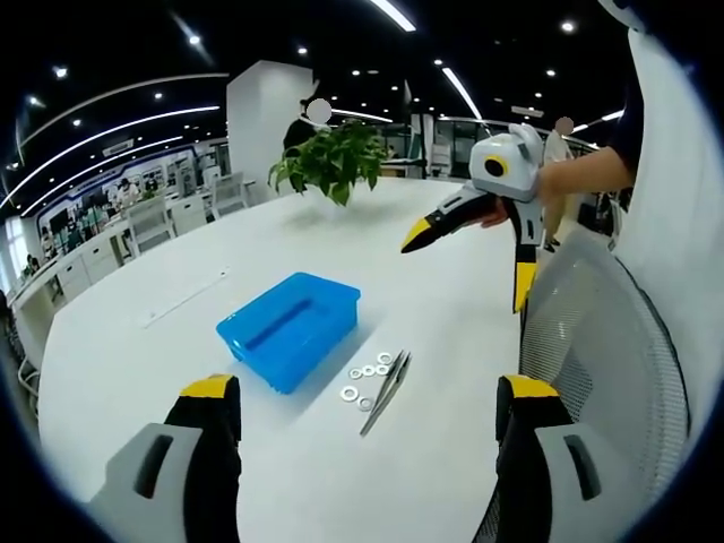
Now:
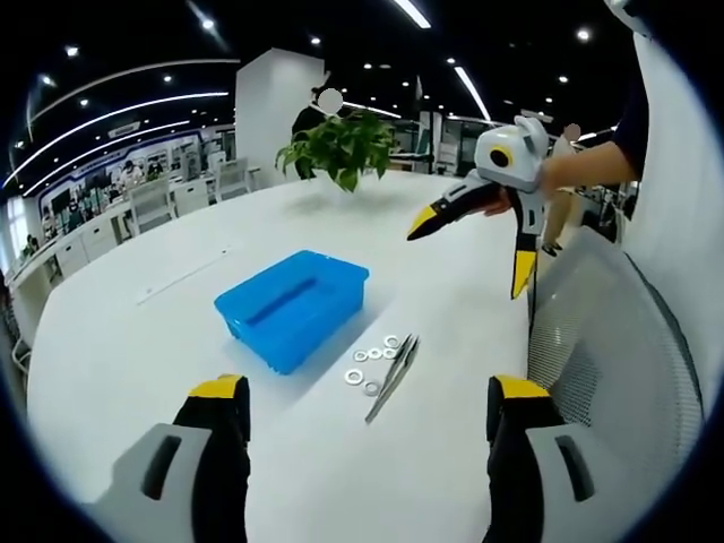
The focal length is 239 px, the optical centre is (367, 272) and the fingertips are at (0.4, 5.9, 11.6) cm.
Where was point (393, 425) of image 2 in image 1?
[389, 438]
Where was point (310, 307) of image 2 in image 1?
[306, 329]
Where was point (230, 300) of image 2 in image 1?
[230, 324]
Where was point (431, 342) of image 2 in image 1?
[426, 358]
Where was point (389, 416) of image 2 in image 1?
[385, 430]
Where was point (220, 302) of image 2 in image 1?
[221, 328]
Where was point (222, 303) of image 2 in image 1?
[223, 328]
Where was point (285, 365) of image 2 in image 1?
[285, 385]
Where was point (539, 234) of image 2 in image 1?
[538, 244]
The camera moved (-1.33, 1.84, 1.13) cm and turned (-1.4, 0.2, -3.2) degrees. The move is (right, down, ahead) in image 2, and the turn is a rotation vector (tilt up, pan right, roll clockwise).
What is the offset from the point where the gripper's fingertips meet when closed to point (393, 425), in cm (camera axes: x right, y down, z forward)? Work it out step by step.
Same point in image 1: (389, 438)
Lens distortion: too large to triangulate
Estimated depth ≈ 17.6 cm
Right of the camera ≈ 2.3 cm
Down from the camera ≈ 13.3 cm
From the fingertips = (right, down, depth) - fingertips = (2.3, 13.3, 17.6) - (0.4, 5.9, 11.6) = (1.9, 7.4, 6.0) cm
Between the fingers? no
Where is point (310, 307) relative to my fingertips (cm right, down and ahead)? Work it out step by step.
Same point in image 1: (306, 329)
Lens distortion: too large to triangulate
Estimated depth ≈ 31.5 cm
Right of the camera = (x - centre x) · depth / focal length = (310 - 367) · 31.5 / 239 = -7.5 cm
Down from the camera = (y - centre y) · depth / focal length = (307 - 272) · 31.5 / 239 = 4.6 cm
From the fingertips = (right, down, depth) - fingertips = (-7.5, 4.6, 31.5) - (0.4, 5.9, 11.6) = (-7.9, -1.3, 19.9) cm
Between the fingers? no
